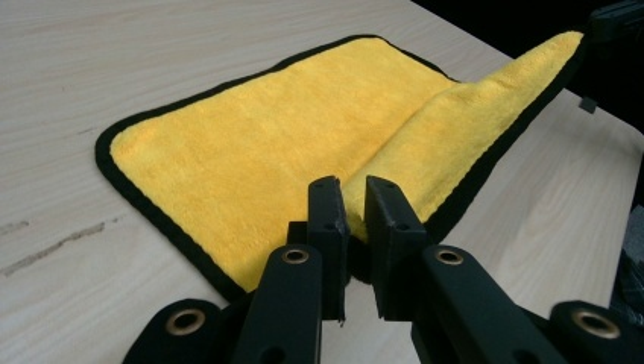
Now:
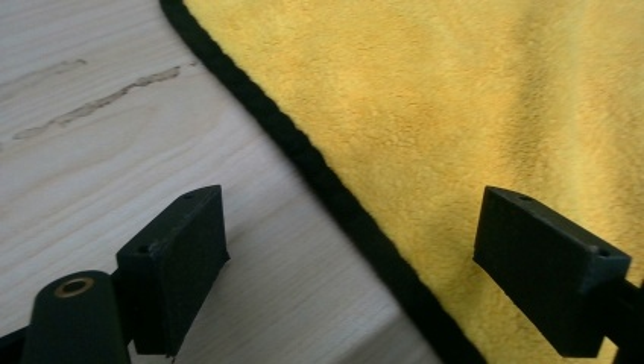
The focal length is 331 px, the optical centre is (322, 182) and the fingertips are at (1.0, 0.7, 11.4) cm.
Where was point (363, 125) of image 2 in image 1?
[237, 235]
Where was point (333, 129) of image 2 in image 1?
[217, 240]
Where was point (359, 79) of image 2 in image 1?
[235, 206]
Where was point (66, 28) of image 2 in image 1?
[12, 197]
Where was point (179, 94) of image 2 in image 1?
[104, 244]
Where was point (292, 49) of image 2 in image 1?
[190, 189]
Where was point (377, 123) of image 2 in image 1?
[246, 233]
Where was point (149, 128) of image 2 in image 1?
[80, 269]
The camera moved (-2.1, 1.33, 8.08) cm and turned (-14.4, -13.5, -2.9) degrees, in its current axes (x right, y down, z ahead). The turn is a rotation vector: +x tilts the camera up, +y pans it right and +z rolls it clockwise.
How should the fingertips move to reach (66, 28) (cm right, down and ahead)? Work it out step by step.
Match in image 1: (12, 197)
Lens distortion: small
Corrected for the turn = (12, 197) rotated by (14.4, 13.5, 2.9) degrees = (130, 105)
Shift in y = 105 − 28 = 77 px
Pixels from centre = 105 − 182 = -77 px
Depth = (focal length × move down − pixels from centre × move ahead) ÷ shift = (331 × 1.33 − (-77) × 8.08) ÷ 77 = (440.23 − (-622.16)) ÷ 77 = 1062.39 ÷ 77 = 13.8 cm
Right of the camera = (x − centre x) × depth ÷ focal length = (66 − 322) × 13.8 ÷ 331 = -10.7 cm
Down from the camera = (y − centre y) × depth ÷ focal length = (28 − 182) × 13.8 ÷ 331 = -6.4 cm
From the fingertips = (right, down, depth) − fingertips = (-10.7, -6.4, 13.8) − (1.0, 0.7, 11.4) = (-11.7, -7.1, 2.4) cm
Would closing now pinch that exact spot? no
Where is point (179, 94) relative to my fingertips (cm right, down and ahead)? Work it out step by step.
Match in image 1: (104, 244)
Lens distortion: small
Corrected for the turn = (104, 244) rotated by (14.4, 13.5, 2.9) degrees = (204, 150)
Shift in y = 150 − 94 = 56 px
Pixels from centre = 150 − 182 = -32 px
Depth = (focal length × move down − pixels from centre × move ahead) ÷ shift = (331 × 1.33 − (-32) × 8.08) ÷ 56 = (440.23 − (-258.56)) ÷ 56 = 698.79 ÷ 56 = 12.5 cm
Right of the camera = (x − centre x) × depth ÷ focal length = (179 − 322) × 12.5 ÷ 331 = -5.4 cm
Down from the camera = (y − centre y) × depth ÷ focal length = (94 − 182) × 12.5 ÷ 331 = -3.3 cm
From the fingertips = (right, down, depth) − fingertips = (-5.4, -3.3, 12.5) − (1.0, 0.7, 11.4) = (-6.4, -4.0, 1.1) cm
Would closing now pinch that exact spot? no
